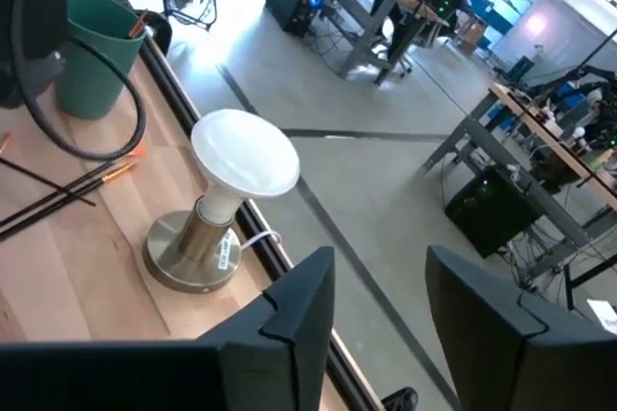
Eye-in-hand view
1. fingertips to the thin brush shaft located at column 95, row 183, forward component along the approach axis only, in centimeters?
28.0 centimeters
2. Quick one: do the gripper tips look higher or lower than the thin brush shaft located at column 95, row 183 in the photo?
lower
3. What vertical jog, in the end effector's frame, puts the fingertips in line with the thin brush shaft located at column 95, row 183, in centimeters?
down: 6.5 centimeters
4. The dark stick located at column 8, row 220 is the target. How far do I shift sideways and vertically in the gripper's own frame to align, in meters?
left: 0.314 meters; down: 0.075 meters
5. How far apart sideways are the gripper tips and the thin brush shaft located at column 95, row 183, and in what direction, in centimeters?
left: 28.5 centimeters
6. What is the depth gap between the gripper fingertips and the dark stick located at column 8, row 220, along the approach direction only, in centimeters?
20.3 centimeters
